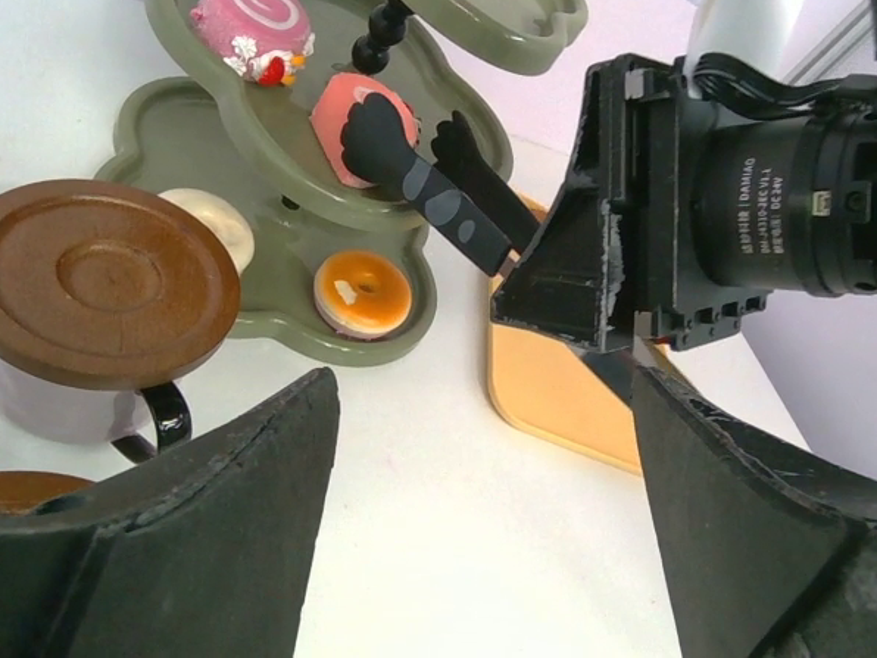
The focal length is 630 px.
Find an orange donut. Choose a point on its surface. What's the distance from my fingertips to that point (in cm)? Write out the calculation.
Where the fingertips would meet: pixel (484, 382), depth: about 14.9 cm
Orange donut: pixel (365, 296), depth: about 44.4 cm
Forward = object depth - fingertip depth = 44.4 - 14.9 = 29.5 cm
Right of the fingertips: about -8.7 cm
Down from the fingertips: about -2.5 cm
Straight-line distance = sqrt(forward^2 + right^2 + down^2) = sqrt(29.5^2 + (-8.7)^2 + (-2.5)^2) = 30.9 cm
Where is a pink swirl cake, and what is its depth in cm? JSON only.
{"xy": [252, 24], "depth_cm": 33.4}
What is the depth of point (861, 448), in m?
0.76
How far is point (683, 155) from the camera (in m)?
0.20
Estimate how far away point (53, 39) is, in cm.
47.3
